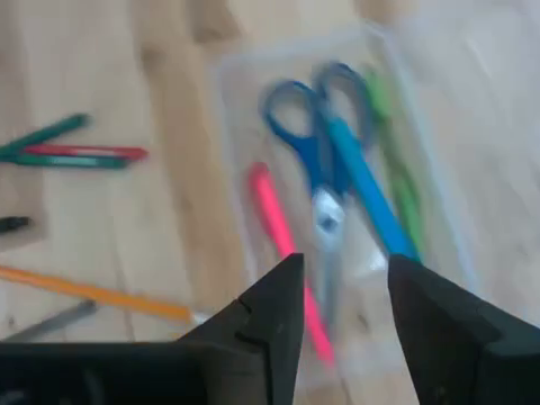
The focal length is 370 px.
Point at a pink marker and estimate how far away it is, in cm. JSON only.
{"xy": [268, 201], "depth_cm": 24.4}
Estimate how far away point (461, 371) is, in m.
0.064
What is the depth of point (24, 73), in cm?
28.1
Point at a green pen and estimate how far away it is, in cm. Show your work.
Location: (405, 195)
Endpoints: (374, 70), (419, 253)
Apparent span = sqrt((419 - 374)^2 + (253 - 70)^2) = 188 px
Real span: about 13.8 cm
Distance from the camera = focal length * real span / apparent span = 370 * 13.8 / 188 = 27.2 cm
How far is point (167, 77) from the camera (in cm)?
27.9
